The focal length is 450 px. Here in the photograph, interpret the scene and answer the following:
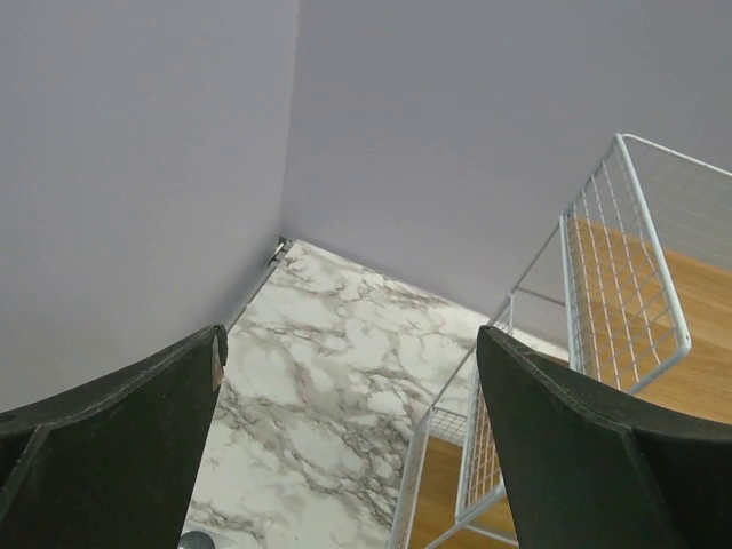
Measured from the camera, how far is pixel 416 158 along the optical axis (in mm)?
678

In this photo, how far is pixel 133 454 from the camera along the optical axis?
9.2cm

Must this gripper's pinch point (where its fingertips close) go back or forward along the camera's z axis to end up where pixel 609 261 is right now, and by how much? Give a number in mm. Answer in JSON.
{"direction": "forward", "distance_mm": 170}

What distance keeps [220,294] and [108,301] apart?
269 mm

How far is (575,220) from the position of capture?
1.134 feet

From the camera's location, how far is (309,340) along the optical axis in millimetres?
719

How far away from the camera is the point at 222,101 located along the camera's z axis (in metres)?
0.49

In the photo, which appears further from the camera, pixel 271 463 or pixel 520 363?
pixel 271 463

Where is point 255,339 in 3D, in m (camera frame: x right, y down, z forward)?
(-0.177, 0.092, 0.699)

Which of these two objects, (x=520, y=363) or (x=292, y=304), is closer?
(x=520, y=363)

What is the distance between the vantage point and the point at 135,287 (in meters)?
0.46

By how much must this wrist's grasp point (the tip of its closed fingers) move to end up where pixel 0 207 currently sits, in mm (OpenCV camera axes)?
(-229, -65, 134)

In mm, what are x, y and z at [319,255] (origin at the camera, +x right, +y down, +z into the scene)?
(-93, -46, 853)

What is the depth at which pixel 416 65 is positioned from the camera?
0.59 metres

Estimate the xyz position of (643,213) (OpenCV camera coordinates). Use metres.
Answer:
(0.157, -0.038, 0.254)

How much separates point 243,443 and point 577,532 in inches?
22.57

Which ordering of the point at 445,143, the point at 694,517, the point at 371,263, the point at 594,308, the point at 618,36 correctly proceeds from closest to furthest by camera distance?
the point at 694,517
the point at 594,308
the point at 618,36
the point at 445,143
the point at 371,263

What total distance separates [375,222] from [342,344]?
22.1 centimetres

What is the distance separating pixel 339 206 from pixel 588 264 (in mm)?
532

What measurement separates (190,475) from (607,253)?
1.027ft

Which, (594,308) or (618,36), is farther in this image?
(618,36)

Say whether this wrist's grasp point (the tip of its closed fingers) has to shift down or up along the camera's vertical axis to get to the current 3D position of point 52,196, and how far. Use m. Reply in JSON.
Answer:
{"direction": "up", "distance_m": 0.079}

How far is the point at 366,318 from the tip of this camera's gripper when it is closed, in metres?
0.63

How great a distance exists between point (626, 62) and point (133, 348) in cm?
65.6

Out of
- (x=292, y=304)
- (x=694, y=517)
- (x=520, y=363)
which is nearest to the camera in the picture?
(x=694, y=517)

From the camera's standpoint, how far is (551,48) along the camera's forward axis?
1.733ft

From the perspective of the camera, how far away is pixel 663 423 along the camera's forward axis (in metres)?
0.07
